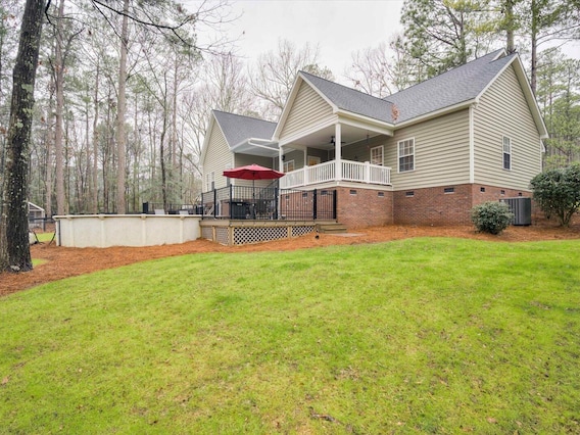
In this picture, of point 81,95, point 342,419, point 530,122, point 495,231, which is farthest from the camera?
point 81,95

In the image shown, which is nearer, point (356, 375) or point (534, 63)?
point (356, 375)

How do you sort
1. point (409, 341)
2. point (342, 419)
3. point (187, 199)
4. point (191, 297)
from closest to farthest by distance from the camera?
point (342, 419), point (409, 341), point (191, 297), point (187, 199)

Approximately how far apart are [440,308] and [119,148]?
14.8 m

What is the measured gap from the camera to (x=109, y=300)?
4350 mm

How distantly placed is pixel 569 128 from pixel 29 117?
37.4m

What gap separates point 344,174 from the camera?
1178cm

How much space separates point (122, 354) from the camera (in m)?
2.94

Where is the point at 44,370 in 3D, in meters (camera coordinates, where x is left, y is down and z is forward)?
(2.34, 1.45, 2.75)

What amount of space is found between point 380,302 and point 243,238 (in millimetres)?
6325

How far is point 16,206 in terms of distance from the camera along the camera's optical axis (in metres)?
6.17

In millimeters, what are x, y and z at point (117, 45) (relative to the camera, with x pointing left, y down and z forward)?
(8554, -8537, 14405)

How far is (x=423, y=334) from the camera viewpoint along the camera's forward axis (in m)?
3.17

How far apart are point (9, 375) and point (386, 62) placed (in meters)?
28.5

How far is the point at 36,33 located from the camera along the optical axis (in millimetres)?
6200

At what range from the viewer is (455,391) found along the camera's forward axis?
2.39 m

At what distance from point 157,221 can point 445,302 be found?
29.9ft

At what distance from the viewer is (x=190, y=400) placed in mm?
2307

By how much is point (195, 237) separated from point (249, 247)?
3.43 metres

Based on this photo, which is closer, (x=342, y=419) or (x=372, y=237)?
(x=342, y=419)

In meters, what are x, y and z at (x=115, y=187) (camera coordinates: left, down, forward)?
(18.55, -3.20, 30.86)

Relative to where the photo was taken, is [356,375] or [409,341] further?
[409,341]

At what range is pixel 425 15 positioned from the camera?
20.3 m
